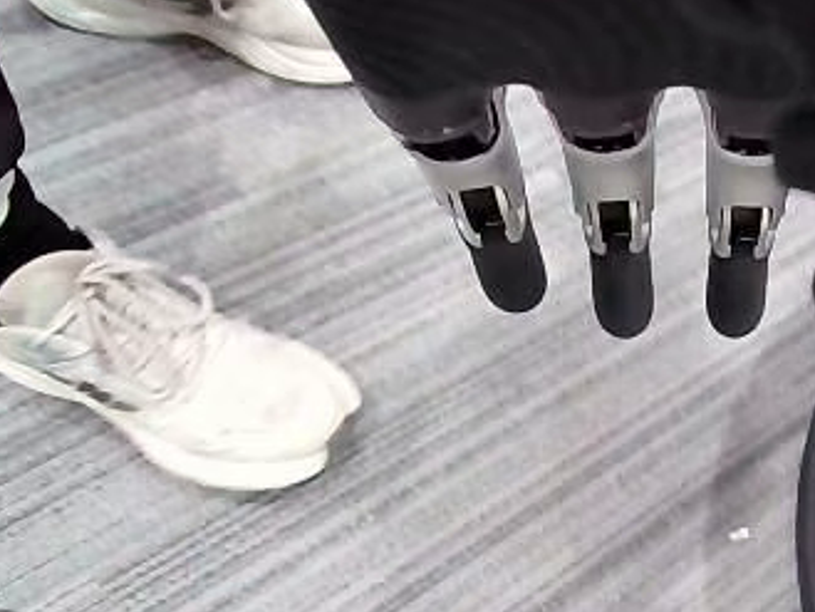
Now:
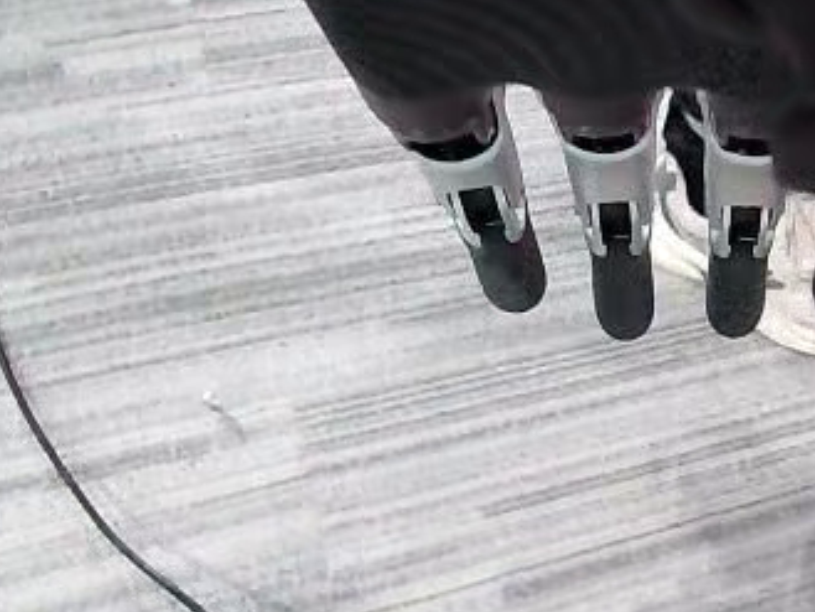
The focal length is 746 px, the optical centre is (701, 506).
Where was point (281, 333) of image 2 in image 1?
[47, 499]
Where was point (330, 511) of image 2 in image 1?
out of view
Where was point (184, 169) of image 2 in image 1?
out of view
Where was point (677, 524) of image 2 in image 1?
[575, 562]
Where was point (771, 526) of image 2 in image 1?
[665, 534]
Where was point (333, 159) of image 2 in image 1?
hidden
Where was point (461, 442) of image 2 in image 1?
[316, 555]
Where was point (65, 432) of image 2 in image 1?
out of view
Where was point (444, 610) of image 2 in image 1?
out of view
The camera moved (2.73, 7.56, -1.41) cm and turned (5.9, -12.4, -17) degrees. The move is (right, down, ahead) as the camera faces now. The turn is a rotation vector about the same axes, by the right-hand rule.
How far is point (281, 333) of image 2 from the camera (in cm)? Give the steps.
Match in image 1: (47, 499)
Lens distortion: small
With the camera's turn undone = (47, 499) rotated by (-5.9, 12.4, 17) degrees = (306, 429)
Shift in y = 429 − 333 = 96 px
Pixels from centre = 429 − 506 = -77 px
Depth = (focal length × move down − pixels from centre × move ahead) ÷ shift = (746 × 7.56 − (-77) × (-1.41)) ÷ 96 = (5639.76 − 108.57) ÷ 96 = 5531.19 ÷ 96 = 57.6 cm
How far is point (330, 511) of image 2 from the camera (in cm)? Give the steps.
Match in image 1: out of view, so can't triangulate
Depth ≈ 55.2 cm
